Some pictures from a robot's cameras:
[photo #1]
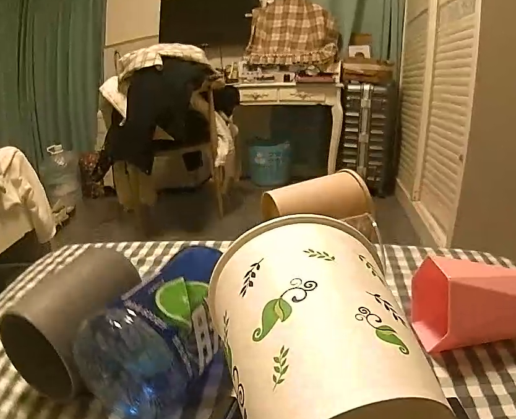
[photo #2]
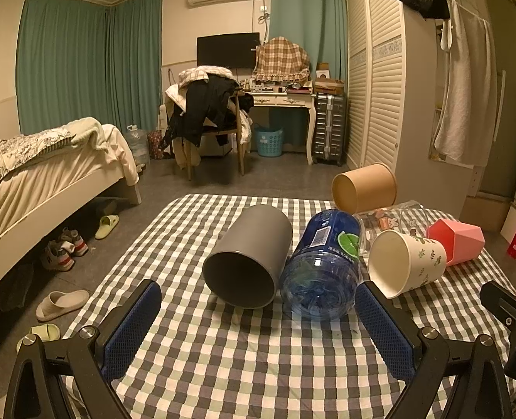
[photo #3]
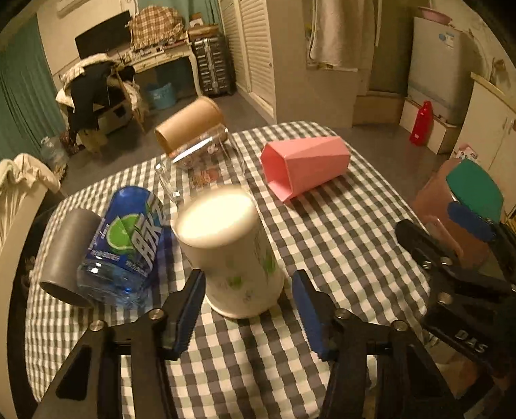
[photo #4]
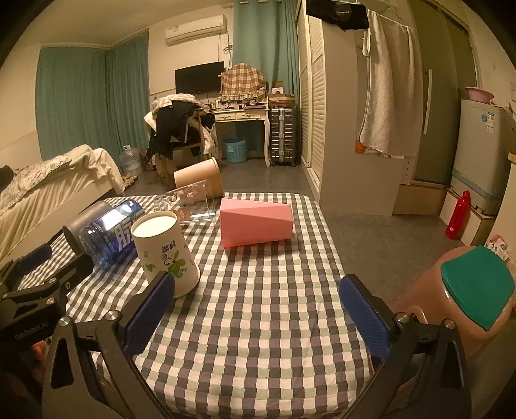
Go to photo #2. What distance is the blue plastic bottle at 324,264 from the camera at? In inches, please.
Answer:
7.2
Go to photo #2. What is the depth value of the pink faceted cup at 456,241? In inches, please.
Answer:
8.8
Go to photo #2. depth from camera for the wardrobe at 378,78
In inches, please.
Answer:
55.8
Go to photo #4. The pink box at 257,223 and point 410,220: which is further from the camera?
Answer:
point 410,220
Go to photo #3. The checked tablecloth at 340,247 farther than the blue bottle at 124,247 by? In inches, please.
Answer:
2.0
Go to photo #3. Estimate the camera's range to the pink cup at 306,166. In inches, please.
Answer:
8.2
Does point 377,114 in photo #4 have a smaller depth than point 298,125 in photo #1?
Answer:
yes
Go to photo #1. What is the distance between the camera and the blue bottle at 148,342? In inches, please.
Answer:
6.9
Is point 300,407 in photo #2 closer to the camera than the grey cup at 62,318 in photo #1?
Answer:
yes
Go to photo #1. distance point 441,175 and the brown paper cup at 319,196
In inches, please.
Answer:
50.3
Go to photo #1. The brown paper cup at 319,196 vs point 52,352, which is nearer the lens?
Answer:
point 52,352
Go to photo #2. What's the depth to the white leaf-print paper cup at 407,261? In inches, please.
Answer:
7.6
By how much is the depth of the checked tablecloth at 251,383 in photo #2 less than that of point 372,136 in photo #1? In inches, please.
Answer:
81.8
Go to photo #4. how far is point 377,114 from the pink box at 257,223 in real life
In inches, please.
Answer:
45.4
